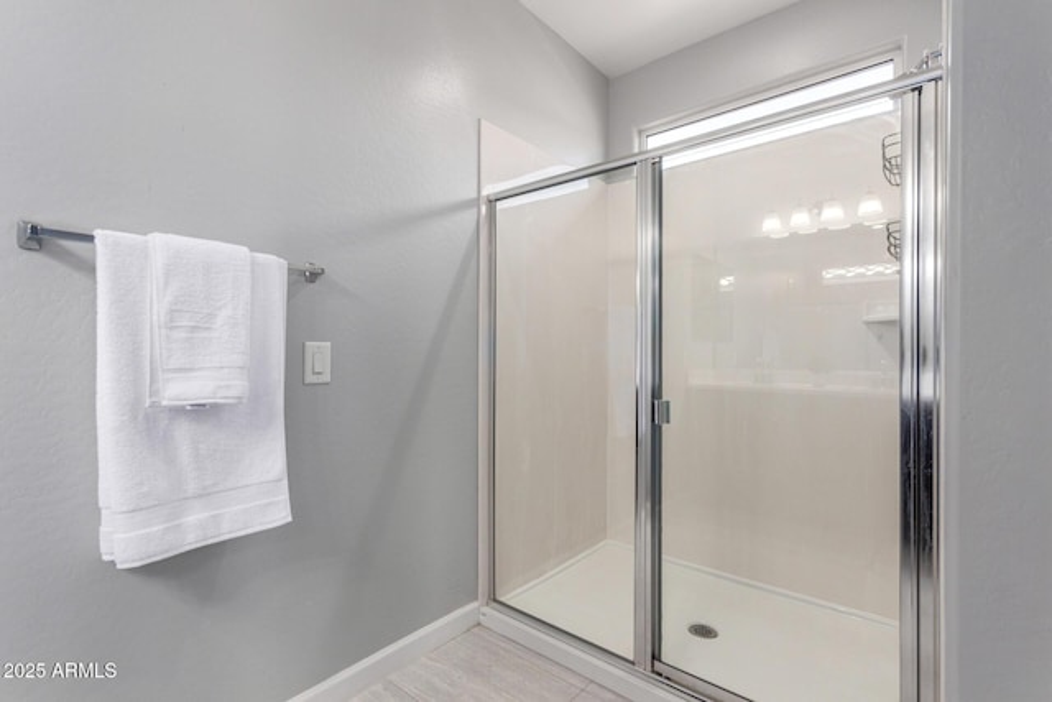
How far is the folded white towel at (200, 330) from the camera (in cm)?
109.6
